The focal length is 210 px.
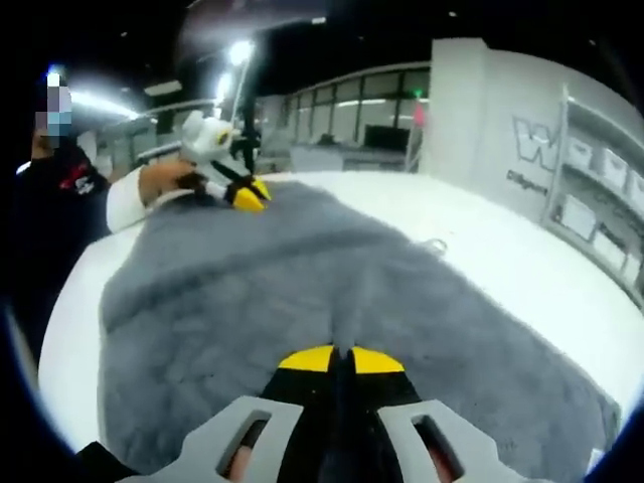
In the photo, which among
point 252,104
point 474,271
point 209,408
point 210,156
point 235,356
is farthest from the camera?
point 252,104

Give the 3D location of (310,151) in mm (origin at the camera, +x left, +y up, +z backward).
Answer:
(291, 1127, -2247)

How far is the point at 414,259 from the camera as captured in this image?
0.720ft

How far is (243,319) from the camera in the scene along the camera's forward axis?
129mm

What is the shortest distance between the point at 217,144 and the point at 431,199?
0.479m

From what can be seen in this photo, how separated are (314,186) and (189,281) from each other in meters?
0.370

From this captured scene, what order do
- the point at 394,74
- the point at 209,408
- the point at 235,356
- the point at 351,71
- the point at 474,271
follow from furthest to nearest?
the point at 351,71, the point at 394,74, the point at 474,271, the point at 235,356, the point at 209,408

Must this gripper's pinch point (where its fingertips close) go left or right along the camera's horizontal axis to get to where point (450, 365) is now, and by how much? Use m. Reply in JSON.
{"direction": "right", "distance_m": 0.062}

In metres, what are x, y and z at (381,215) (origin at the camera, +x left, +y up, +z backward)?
(-0.074, 0.055, -0.337)

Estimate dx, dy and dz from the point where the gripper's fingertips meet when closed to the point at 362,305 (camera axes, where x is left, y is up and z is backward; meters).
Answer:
(-0.009, 0.014, -0.026)

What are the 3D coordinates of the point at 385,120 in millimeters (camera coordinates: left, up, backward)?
(-899, 2342, -3270)

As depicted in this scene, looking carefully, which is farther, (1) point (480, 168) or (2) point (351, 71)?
(2) point (351, 71)

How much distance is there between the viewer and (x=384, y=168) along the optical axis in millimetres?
2365

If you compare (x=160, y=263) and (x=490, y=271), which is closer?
(x=160, y=263)

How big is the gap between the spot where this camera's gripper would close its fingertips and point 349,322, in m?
0.013

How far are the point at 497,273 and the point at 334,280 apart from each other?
8.27 inches

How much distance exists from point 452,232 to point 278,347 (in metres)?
0.311

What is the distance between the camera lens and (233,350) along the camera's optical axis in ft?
0.350

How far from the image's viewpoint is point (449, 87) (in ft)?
5.404

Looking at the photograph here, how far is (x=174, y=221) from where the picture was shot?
0.801ft

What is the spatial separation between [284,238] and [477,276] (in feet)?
0.733

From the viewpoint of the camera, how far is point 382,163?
7.610 ft

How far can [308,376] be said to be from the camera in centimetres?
7.9

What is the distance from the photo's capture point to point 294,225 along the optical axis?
26.1cm

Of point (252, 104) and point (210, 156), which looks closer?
point (210, 156)

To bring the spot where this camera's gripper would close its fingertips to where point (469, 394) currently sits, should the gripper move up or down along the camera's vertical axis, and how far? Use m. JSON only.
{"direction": "down", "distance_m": 0.031}

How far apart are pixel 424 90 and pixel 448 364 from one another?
148.25 inches
